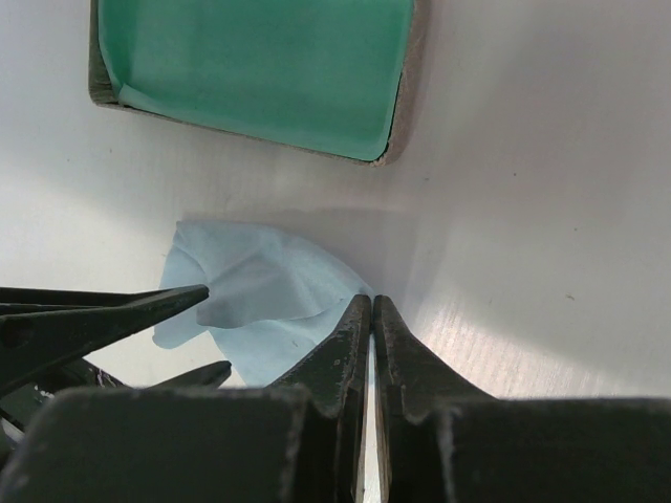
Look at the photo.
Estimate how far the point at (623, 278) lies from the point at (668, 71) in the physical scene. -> 2.5 in
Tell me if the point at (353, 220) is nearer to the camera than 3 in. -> No
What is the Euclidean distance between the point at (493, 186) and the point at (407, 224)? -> 1.4 in
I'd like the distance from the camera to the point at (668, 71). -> 4.9 in
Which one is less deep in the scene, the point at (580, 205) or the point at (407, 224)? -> The point at (580, 205)
